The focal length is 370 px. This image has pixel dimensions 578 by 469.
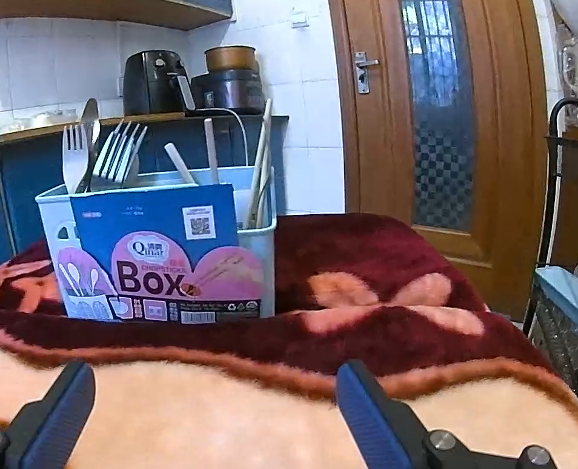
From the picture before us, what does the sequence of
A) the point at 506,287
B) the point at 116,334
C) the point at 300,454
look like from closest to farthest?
the point at 300,454 < the point at 116,334 < the point at 506,287

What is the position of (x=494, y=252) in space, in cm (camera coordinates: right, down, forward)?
(85.2, 5.4, 136.3)

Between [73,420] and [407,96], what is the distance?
1.533 m

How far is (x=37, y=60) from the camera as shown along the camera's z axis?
1.039 meters

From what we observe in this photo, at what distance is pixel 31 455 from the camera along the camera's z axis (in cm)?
5.4

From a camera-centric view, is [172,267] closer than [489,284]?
Yes

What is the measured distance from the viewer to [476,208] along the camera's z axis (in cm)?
136.6

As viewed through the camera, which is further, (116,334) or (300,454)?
(116,334)

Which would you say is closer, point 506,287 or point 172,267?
point 172,267

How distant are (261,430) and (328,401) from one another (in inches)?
1.63

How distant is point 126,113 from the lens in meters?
1.276

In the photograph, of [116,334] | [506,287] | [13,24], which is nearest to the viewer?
[116,334]

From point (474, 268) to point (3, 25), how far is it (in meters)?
2.045

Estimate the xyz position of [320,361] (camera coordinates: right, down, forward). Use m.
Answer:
(0.022, 0.079, 0.224)

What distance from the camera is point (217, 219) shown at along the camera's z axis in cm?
24.5

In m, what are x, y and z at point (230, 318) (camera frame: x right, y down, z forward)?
(-0.044, 0.064, 0.277)

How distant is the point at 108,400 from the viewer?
18.0 cm

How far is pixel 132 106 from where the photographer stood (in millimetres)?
1252

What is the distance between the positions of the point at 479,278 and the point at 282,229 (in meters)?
1.225

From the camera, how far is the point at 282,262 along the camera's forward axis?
0.395m

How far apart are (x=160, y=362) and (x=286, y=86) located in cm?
157.1

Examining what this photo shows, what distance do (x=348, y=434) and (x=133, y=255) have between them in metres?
0.187

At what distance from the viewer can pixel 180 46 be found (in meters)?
1.686
